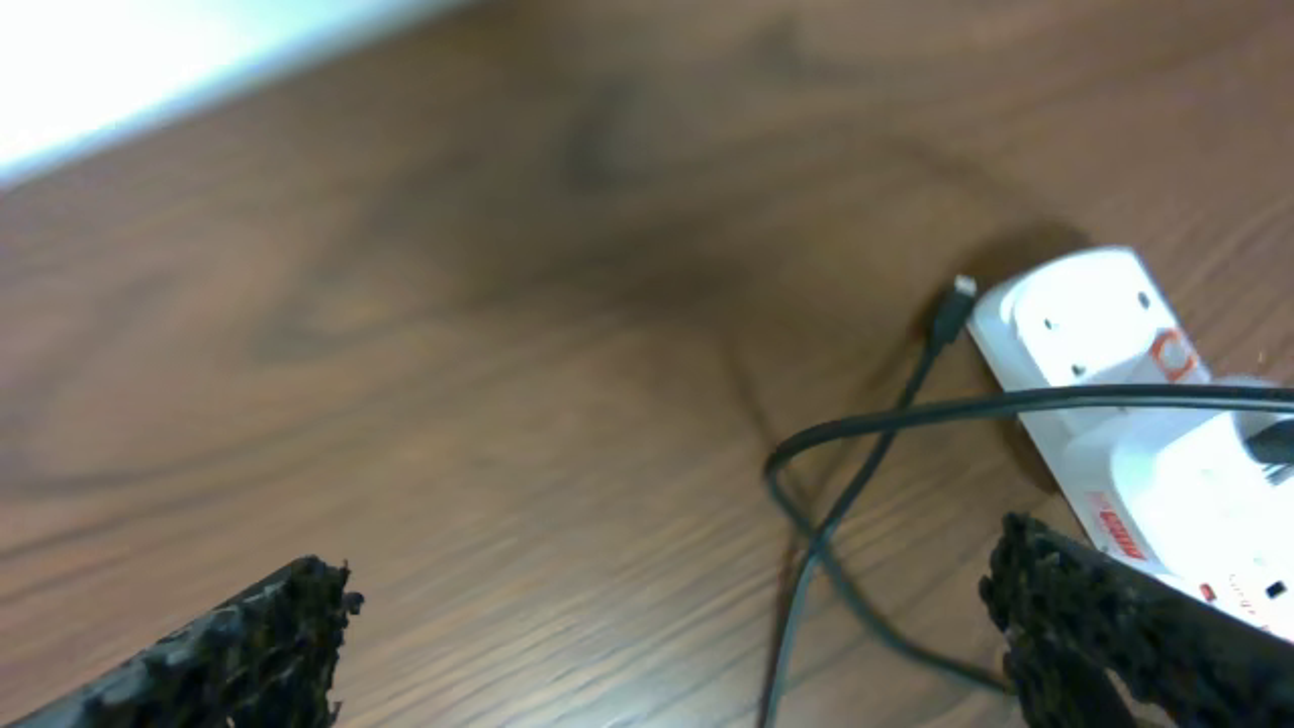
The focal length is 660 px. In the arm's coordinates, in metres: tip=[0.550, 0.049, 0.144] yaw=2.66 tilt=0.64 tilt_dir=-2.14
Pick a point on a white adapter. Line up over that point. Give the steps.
White adapter: pixel (1183, 508)
Spot straight below the gripper: (615, 538)
Offset right in the picture ≈ 0.171 m
Offset up in the picture ≈ 0.012 m
Picture right, in the arm's axes = (cos(yaw), sin(yaw)) = (cos(2.66), sin(2.66)) = (-0.886, 0.463)
Picture up, in the arm's axes = (-sin(yaw), cos(yaw)) = (-0.463, -0.886)
Move = offset right × picture right + offset up × picture up = 0.171 × (-0.886, 0.463) + 0.012 × (-0.463, -0.886) = (-0.157, 0.069) m
Target = tip + move = (0.550, 0.049) + (-0.157, 0.069) = (0.393, 0.118) m
Length of the move = √((-0.157)² + 0.069²) = 0.171 m
Lined up before moving (within 0.02 m)? 0.171 ≥ 0.02, so no
